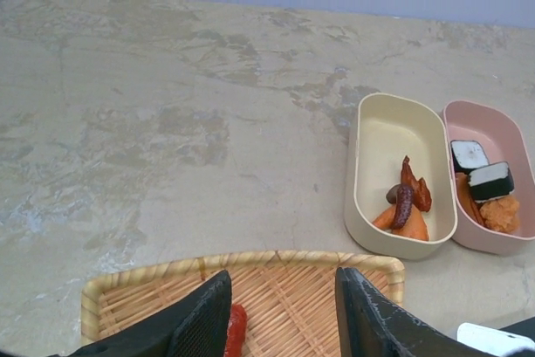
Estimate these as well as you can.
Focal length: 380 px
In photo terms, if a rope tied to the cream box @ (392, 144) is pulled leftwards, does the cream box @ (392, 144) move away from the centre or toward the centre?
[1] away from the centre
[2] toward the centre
2
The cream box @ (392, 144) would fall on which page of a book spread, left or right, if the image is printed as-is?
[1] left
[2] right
2
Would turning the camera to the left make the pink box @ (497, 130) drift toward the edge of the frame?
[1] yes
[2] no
1
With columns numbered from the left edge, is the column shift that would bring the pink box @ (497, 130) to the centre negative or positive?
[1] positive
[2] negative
2
